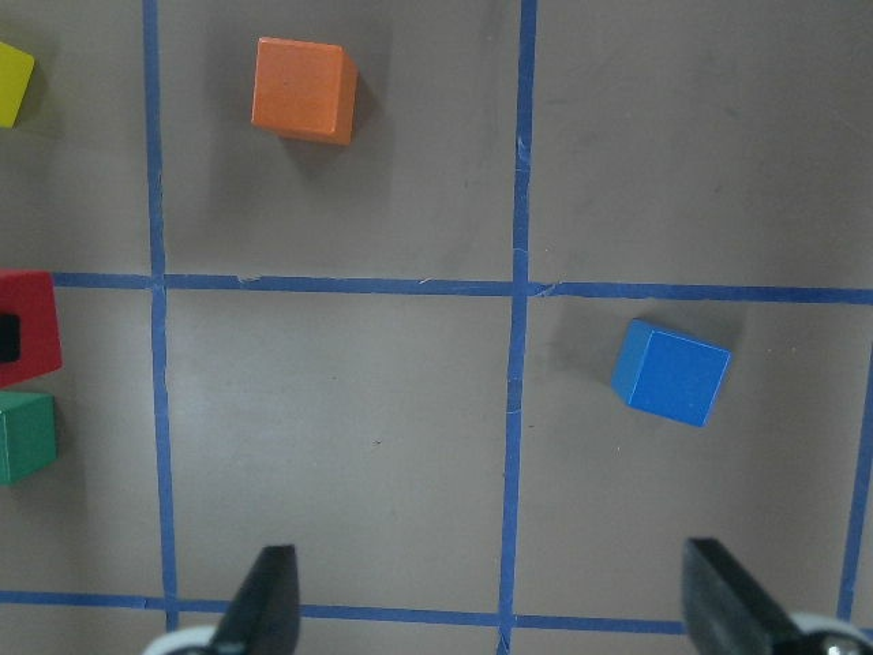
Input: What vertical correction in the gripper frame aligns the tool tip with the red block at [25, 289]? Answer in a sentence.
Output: The up/down offset of the red block at [25, 289] from the tool axis, in the tool frame, is 6.3 cm up.
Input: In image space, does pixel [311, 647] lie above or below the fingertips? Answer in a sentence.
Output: Pixel [311, 647] appears below the fingertips in the image.
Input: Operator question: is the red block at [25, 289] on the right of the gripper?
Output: no
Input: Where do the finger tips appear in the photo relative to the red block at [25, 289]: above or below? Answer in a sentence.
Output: The finger tips appear below the red block at [25, 289] in the photo.
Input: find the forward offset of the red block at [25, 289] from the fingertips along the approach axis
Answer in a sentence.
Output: Counting only the direction the gripper points, the red block at [25, 289] is ahead of the jaw tips by 14.3 cm.
